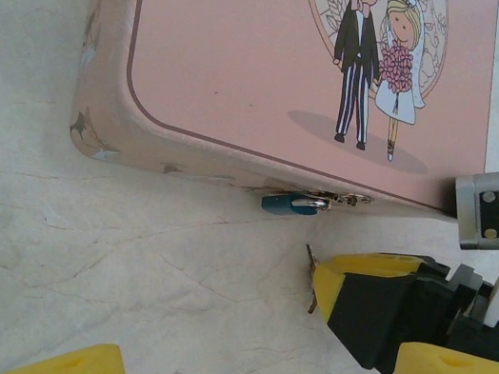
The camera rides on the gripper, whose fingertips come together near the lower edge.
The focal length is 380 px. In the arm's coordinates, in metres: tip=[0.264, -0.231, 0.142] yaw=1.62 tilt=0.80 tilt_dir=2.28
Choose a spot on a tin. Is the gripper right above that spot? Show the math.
Tin: at (244, 68)
Where the gripper would land: (104, 294)
Offset right in the picture ≈ 0.022 m
Offset up in the picture ≈ 0.090 m
Picture right, in the arm's axes = (cos(yaw), sin(yaw)) = (cos(1.62), sin(1.62)) = (-0.049, 0.999)
Picture up, in the arm's axes = (-sin(yaw), cos(yaw)) = (-0.999, -0.049)
Move = offset right × picture right + offset up × picture up = 0.022 × (-0.049, 0.999) + 0.090 × (-0.999, -0.049) = (-0.091, 0.018) m
Target = tip + move = (0.264, -0.231) + (-0.091, 0.018) = (0.173, -0.213) m
Length of the move = √((-0.091)² + 0.018²) = 0.093 m
Lined up (within 0.02 m)? 0.093 ≥ 0.02, so no
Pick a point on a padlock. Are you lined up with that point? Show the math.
Padlock: at (285, 204)
Where the gripper would land: (104, 294)
Offset right in the picture ≈ 0.090 m
Offset up in the picture ≈ 0.046 m
Picture right, in the arm's axes = (cos(yaw), sin(yaw)) = (cos(1.62), sin(1.62)) = (-0.049, 0.999)
Picture up, in the arm's axes = (-sin(yaw), cos(yaw)) = (-0.999, -0.049)
Move = offset right × picture right + offset up × picture up = 0.090 × (-0.049, 0.999) + 0.046 × (-0.999, -0.049) = (-0.050, 0.088) m
Target = tip + move = (0.264, -0.231) + (-0.050, 0.088) = (0.214, -0.143) m
Length of the move = √((-0.050)² + 0.088²) = 0.101 m
Lined up (within 0.02 m)? 0.101 ≥ 0.02, so no
